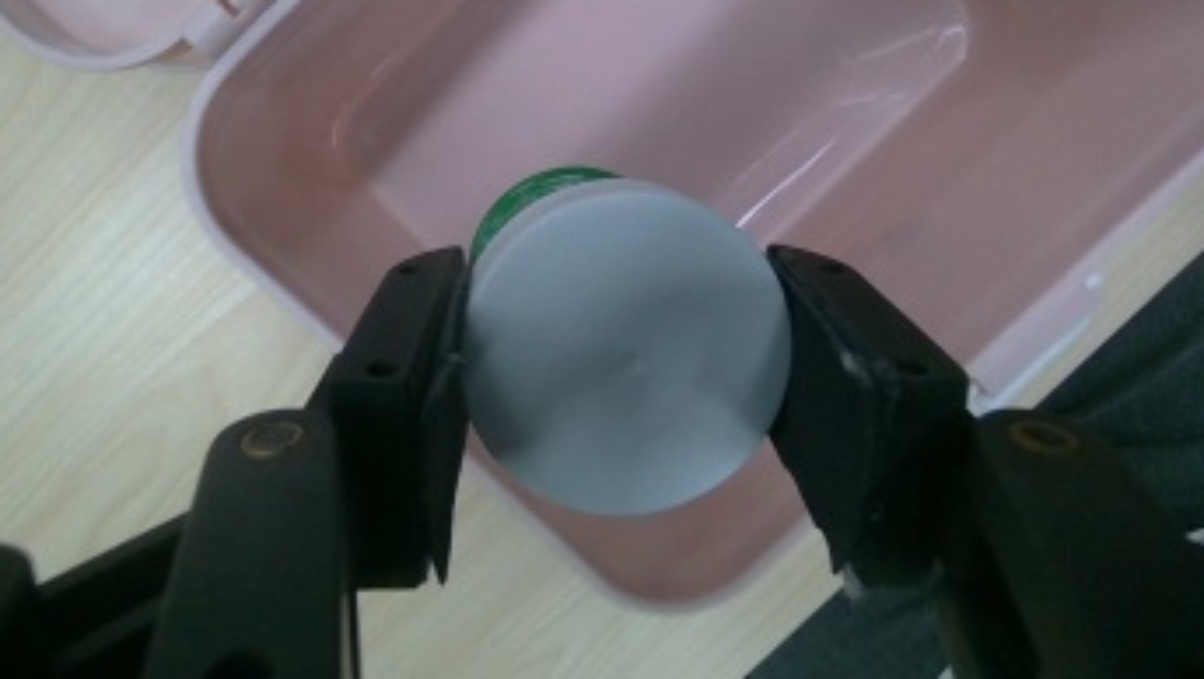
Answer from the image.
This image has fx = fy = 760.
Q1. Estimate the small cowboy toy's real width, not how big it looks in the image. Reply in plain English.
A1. I can't spot any small cowboy toy.

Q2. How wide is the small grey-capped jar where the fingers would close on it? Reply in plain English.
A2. Width-wise, the small grey-capped jar comes in at 3.9 centimeters.

